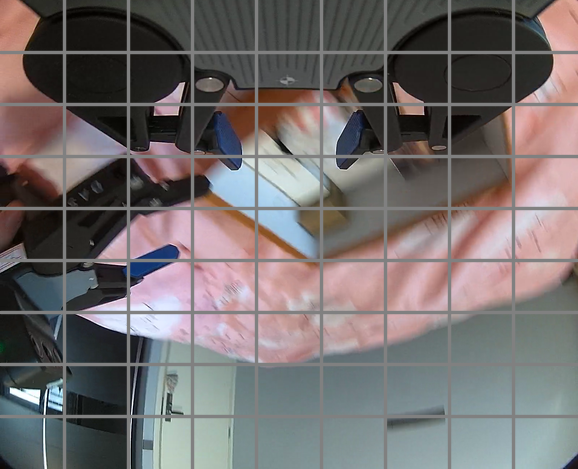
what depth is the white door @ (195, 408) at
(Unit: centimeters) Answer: Approximately 196.7 cm
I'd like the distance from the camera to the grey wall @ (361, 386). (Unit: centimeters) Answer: Approximately 177.8 cm
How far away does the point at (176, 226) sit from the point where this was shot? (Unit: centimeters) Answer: Approximately 30.8 cm
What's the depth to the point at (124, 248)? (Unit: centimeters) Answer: Approximately 30.6 cm
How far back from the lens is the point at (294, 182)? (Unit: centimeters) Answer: Approximately 36.4 cm
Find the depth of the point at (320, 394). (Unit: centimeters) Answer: Approximately 191.9 cm
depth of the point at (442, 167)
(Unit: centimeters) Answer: Approximately 31.2 cm
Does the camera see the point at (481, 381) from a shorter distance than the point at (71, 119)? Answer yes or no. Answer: No
